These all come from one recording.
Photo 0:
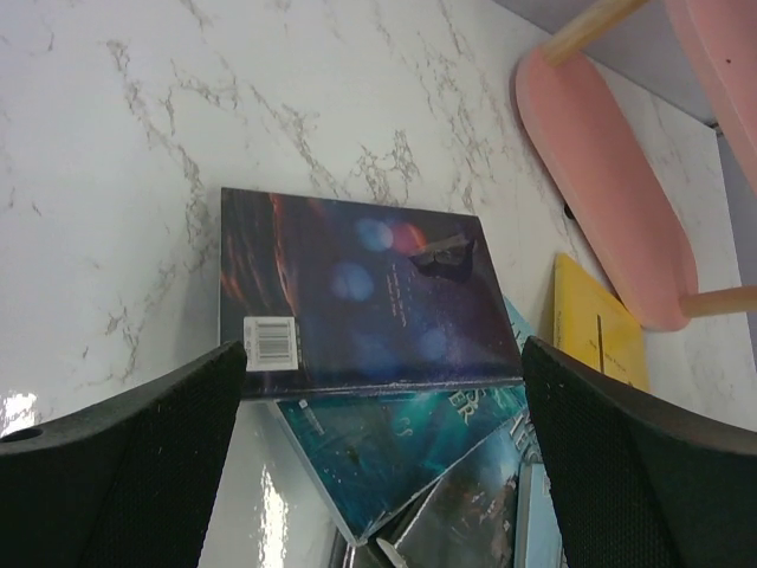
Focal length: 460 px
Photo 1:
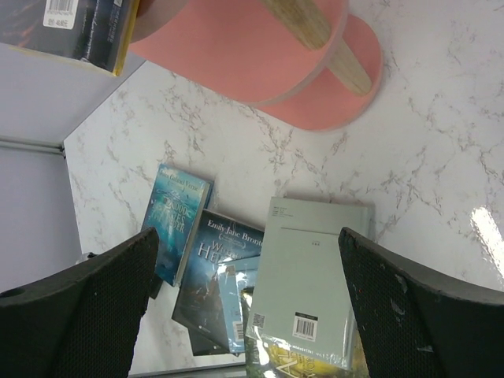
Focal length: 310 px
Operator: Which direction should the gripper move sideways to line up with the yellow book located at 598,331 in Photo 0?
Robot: right
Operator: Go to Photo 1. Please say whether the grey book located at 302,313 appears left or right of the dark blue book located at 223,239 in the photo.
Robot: right
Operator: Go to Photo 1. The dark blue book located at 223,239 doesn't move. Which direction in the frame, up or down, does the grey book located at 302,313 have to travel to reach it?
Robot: up
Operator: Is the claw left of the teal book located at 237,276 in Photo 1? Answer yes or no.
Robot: no
